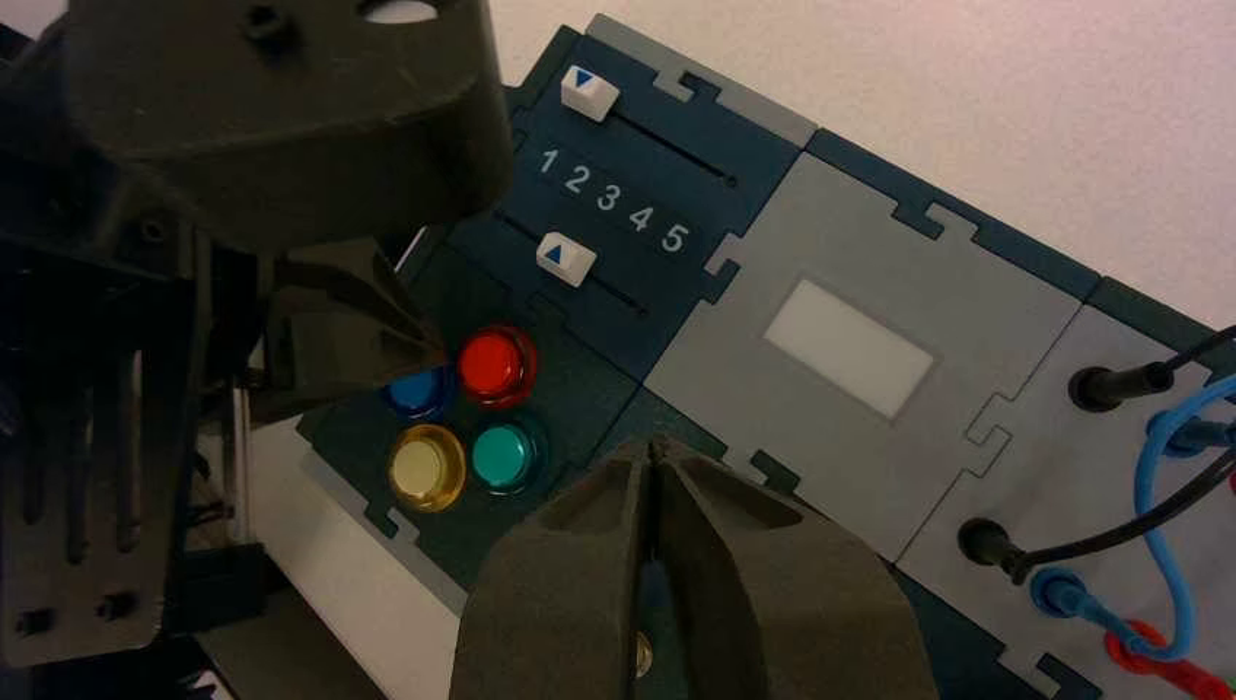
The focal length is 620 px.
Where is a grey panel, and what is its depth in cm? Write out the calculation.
Pixel: (860, 330)
Endpoints: (790, 467), (942, 210)
Span in pixels = √((942 − 790)² + (467 − 210)²) = 299 px
Physical span ≈ 9.6 cm
Distance from the camera = focal length × physical span ÷ span in pixels = 620 × 9.6 ÷ 299 = 19.9 cm
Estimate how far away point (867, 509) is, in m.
0.194
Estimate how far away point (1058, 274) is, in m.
0.186
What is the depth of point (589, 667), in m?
0.069
